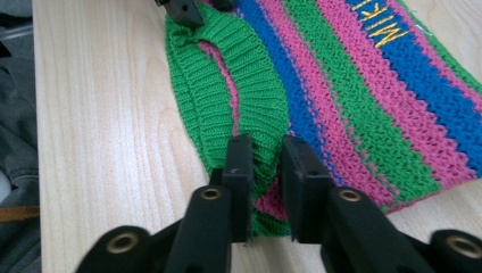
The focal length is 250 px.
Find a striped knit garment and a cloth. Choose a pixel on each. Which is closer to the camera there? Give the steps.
Striped knit garment: pixel (329, 71), depth ~ 11.3 cm
Cloth: pixel (18, 157), depth ~ 22.4 cm
Compare the depths: 11.3 < 22.4
Answer: striped knit garment
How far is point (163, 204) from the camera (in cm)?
11.8
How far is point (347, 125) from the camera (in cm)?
9.8
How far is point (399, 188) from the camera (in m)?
0.086
